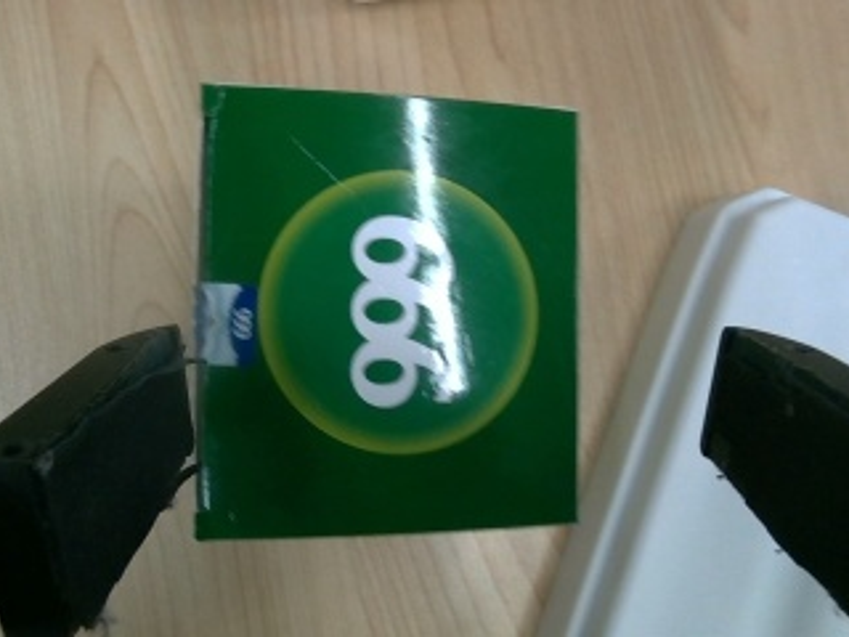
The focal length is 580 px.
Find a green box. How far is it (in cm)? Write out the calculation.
Position in the image: (386, 272)
Endpoints: (387, 96), (387, 532)
Apparent span = 532 − 96 = 436 px
Actual span ≈ 8.2 cm
Distance from the camera = focal length × actual span / apparent span = 580 × 8.2 / 436 = 10.9 cm
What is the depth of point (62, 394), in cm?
7.0
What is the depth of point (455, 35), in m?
0.191
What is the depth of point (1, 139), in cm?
17.0
